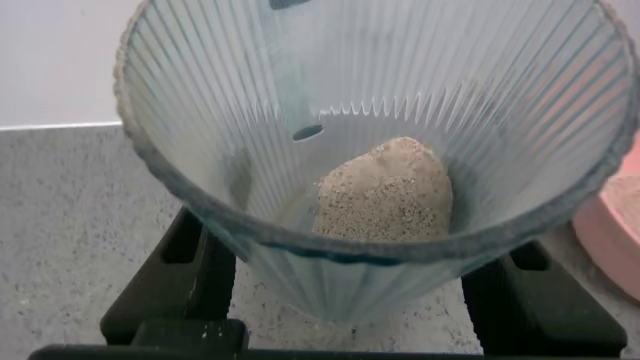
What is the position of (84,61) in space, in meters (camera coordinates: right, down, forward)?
(-0.215, -0.110, 0.299)

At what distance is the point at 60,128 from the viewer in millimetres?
366

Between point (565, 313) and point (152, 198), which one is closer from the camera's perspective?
point (565, 313)

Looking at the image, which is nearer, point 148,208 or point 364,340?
point 364,340

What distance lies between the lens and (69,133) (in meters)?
0.360

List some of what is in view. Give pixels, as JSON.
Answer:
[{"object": "cup", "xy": [380, 110]}]

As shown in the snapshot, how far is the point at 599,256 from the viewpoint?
7.36 inches

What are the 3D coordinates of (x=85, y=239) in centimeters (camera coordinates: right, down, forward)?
(-19.4, 5.2, 27.3)

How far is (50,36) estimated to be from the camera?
0.931 ft

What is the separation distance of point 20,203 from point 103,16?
193mm

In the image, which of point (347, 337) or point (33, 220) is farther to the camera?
point (33, 220)

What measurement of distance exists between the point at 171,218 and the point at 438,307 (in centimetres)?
22.0

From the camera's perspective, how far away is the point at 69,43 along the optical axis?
287 mm

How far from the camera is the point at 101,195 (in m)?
0.300

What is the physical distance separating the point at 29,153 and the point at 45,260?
15.1cm

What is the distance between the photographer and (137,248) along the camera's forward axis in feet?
0.863

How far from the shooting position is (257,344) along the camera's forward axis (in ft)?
0.690

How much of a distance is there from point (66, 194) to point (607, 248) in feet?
1.375
